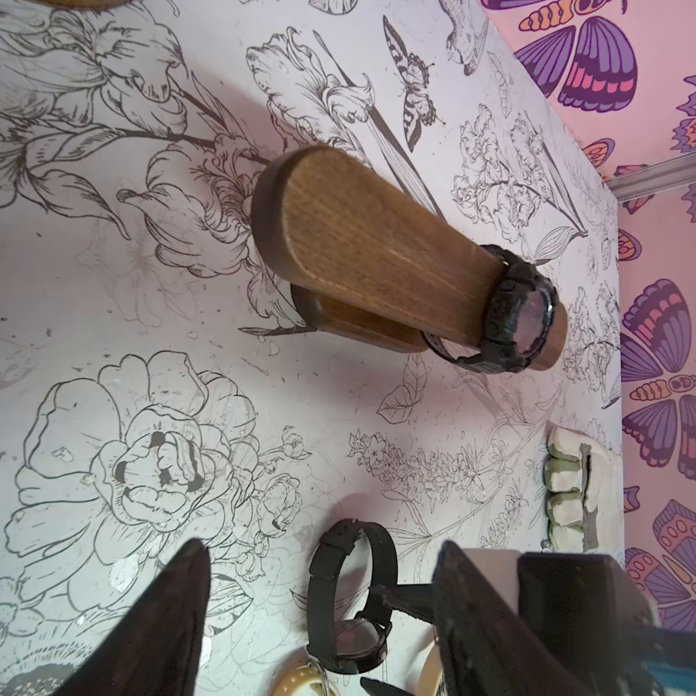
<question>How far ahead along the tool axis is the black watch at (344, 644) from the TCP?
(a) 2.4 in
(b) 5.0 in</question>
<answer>a</answer>
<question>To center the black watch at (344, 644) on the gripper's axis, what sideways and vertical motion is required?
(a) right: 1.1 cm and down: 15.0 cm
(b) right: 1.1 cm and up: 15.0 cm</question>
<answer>a</answer>
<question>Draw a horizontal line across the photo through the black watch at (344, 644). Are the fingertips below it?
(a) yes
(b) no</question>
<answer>b</answer>
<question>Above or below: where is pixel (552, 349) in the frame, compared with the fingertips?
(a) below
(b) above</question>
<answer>b</answer>
